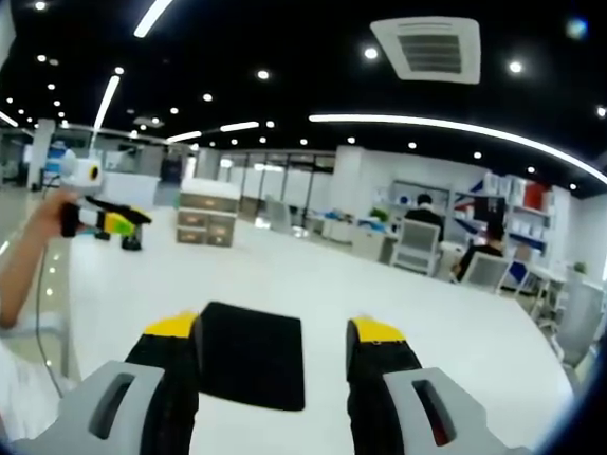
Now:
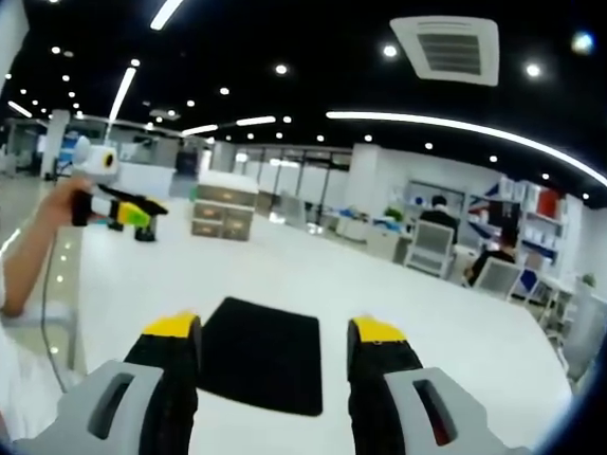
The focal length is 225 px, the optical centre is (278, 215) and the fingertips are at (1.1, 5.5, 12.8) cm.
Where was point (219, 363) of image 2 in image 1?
[215, 364]
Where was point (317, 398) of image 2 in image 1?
[300, 394]
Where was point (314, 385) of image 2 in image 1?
[298, 382]
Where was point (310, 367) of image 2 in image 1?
[294, 365]
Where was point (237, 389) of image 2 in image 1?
[227, 388]
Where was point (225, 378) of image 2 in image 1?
[217, 378]
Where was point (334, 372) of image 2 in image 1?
[321, 370]
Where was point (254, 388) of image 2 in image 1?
[243, 387]
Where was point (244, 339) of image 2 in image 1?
[229, 340]
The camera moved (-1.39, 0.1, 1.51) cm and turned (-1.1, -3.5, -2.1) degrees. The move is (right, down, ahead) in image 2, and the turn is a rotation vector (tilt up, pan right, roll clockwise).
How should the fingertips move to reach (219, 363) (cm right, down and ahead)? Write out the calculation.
Match in image 1: (215, 364)
Lens distortion: too large to triangulate
Estimated depth ≈ 26.5 cm
Right of the camera ≈ -8.4 cm
Down from the camera ≈ 21.2 cm
Offset = (right, down, depth) - fingertips = (-8.4, 21.2, 26.5) - (1.1, 5.5, 12.8) = (-9.5, 15.7, 13.7) cm
Is that point where the fingertips would close? no
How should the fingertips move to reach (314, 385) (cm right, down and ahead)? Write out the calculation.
Match in image 1: (298, 382)
Lens distortion: too large to triangulate
Estimated depth ≈ 24.9 cm
Right of the camera ≈ 5.2 cm
Down from the camera ≈ 24.2 cm
Offset = (right, down, depth) - fingertips = (5.2, 24.2, 24.9) - (1.1, 5.5, 12.8) = (4.1, 18.7, 12.1) cm
Is that point where the fingertips would close? no
